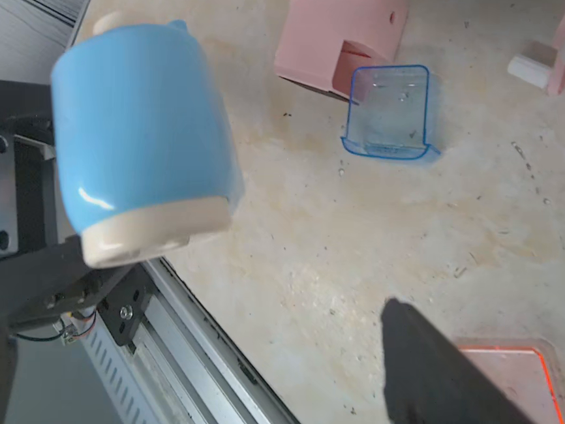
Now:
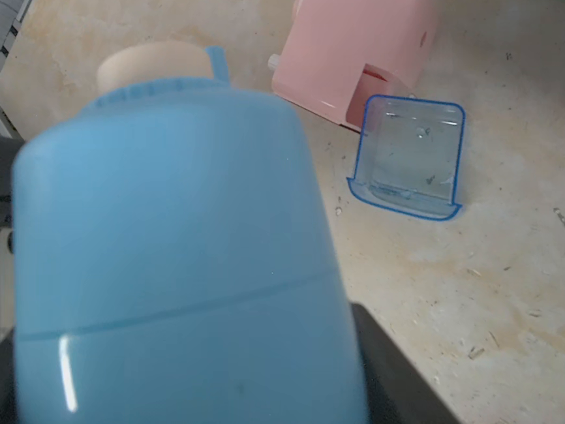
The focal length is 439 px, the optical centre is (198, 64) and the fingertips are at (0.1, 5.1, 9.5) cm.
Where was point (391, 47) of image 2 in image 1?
[364, 25]
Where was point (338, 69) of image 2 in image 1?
[323, 47]
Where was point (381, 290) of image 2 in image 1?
[380, 232]
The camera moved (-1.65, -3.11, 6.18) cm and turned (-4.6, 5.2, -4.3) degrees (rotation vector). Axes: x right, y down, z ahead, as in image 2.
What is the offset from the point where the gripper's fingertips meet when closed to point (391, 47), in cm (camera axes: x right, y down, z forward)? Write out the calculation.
Same point in image 1: (364, 25)
Lens distortion: small
Without the rotation = (364, 25) rotated by (4.6, -5.2, 4.3) degrees = (325, 2)
Disparity in x = 325 − 391 = -66 px
Pixels from centre = 325 − 198 = 127 px
Depth = (focal length × move right − pixels from centre × move ahead) ÷ disparity = (439 × (-1.65) − 127 × 6.18) ÷ (-66) = (-724.35 − 784.86) ÷ (-66) = -1509.21 ÷ (-66) = 22.9 cm
Right of the camera = (x − centre x) × depth ÷ focal length = (391 − 198) × 22.9 ÷ 439 = 10.1 cm
Down from the camera = (y − centre y) × depth ÷ focal length = (47 − 64) × 22.9 ÷ 439 = -0.9 cm
From the fingertips = (right, down, depth) − fingertips = (10.1, -0.9, 22.9) − (0.1, 5.1, 9.5) = (10.0, -6.0, 13.4) cm
Is that point where the fingertips would close? no
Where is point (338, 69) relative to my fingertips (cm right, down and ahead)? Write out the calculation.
Same point in image 1: (323, 47)
Lens distortion: small
Without the rotation = (323, 47) rotated by (4.6, -5.2, 4.3) degrees = (284, 20)
Disparity in x = 284 − 338 = -54 px
Pixels from centre = 284 − 198 = 86 px
Depth = (focal length × move right − pixels from centre × move ahead) ÷ disparity = (439 × (-1.65) − 86 × 6.18) ÷ (-54) = (-724.35 − 531.48) ÷ (-54) = -1255.83 ÷ (-54) = 23.3 cm
Right of the camera = (x − centre x) × depth ÷ focal length = (338 − 198) × 23.3 ÷ 439 = 7.4 cm
Down from the camera = (y − centre y) × depth ÷ focal length = (69 − 64) × 23.3 ÷ 439 = 0.3 cm
From the fingertips = (right, down, depth) − fingertips = (7.4, 0.3, 23.3) − (0.1, 5.1, 9.5) = (7.3, -4.8, 13.8) cm
Is that point where the fingertips would close? no
